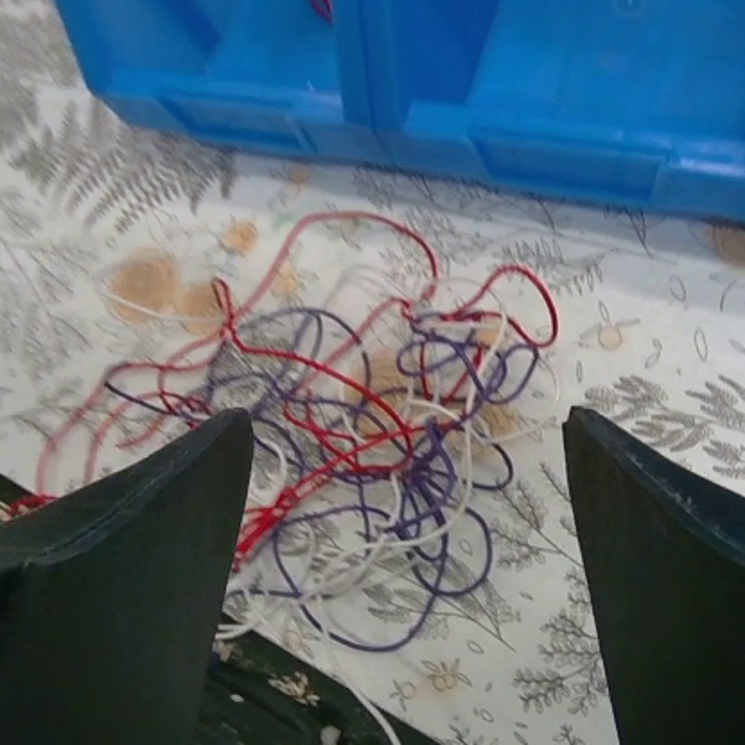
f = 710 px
For alignment with the blue bin located at (709, 51), what lateral step should the arm take, in cm?
=> 13.2 cm right
In the approach direction, what's the distance between the fingertips and the blue bin located at (709, 51), in cm?
=> Roughly 21.6 cm
